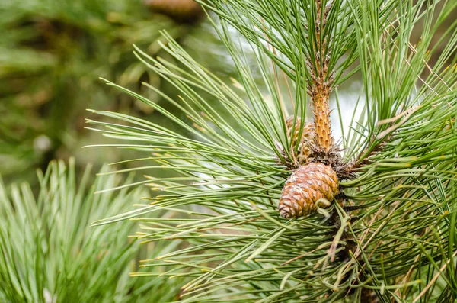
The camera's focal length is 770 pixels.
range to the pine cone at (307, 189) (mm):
565
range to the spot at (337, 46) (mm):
614
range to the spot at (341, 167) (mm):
610
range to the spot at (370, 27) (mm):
547
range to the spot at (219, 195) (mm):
606
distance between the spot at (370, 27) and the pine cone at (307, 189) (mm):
124
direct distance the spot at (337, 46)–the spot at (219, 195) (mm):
151
